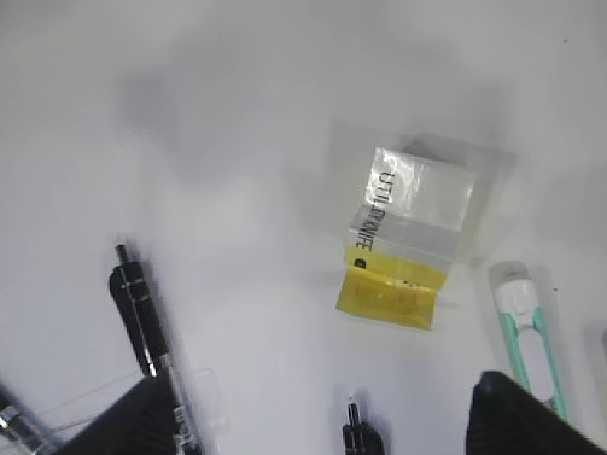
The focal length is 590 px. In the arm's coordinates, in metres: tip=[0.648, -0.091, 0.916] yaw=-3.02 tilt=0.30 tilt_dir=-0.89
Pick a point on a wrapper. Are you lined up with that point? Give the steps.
Wrapper: pixel (403, 246)
Where the gripper would land: (360, 279)
Error right in the picture ≈ 0.017 m
Error up in the picture ≈ 0.016 m
Picture right, in the arm's axes = (cos(yaw), sin(yaw)) = (cos(-3.02), sin(-3.02)) = (-0.993, -0.121)
Picture up, in the arm's axes = (-sin(yaw), cos(yaw)) = (0.121, -0.993)
Move = error right × picture right + error up × picture up = 0.017 × (-0.993, -0.121) + 0.016 × (0.121, -0.993) = (-0.015, -0.018) m
Goal = tip + move = (0.648, -0.091) + (-0.015, -0.018) = (0.633, -0.109) m
Distance to move = √((-0.015)² + (-0.018)²) = 0.023 m
Lined up (within 0.02 m)? 0.023 ≥ 0.02, so no
